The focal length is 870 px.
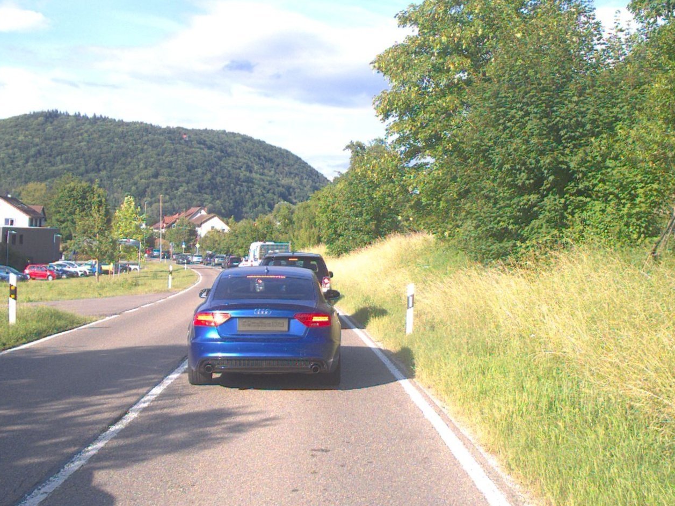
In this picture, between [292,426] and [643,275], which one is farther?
[643,275]

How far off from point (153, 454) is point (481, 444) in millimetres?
2691

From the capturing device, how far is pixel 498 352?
12432 millimetres

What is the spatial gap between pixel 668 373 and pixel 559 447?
2.07 metres

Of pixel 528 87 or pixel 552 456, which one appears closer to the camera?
pixel 552 456

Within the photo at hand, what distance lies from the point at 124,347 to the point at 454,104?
19135 millimetres

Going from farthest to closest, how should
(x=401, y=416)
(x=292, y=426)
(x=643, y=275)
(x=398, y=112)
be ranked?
1. (x=398, y=112)
2. (x=643, y=275)
3. (x=401, y=416)
4. (x=292, y=426)

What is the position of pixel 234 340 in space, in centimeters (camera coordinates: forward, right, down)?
(950, -112, 91)

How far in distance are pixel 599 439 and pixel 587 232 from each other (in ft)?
55.2

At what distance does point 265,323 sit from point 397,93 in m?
21.6

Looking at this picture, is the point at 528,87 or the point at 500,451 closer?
the point at 500,451

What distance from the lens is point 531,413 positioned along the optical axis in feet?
24.7

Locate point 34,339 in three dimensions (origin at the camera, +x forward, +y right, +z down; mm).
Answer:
(15629, -5436, 1477)

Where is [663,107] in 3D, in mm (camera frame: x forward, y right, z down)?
(12397, 4691, -1996)

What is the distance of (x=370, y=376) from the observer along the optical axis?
36.9 ft

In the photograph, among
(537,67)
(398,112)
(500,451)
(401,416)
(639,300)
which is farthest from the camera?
(398,112)

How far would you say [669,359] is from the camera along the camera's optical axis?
9.08 m

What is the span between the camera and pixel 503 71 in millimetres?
24280

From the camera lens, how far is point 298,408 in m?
8.86

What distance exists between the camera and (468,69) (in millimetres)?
25227

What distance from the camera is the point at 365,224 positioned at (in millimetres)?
64713

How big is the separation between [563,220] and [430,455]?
18086 mm

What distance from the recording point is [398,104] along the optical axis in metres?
29.7
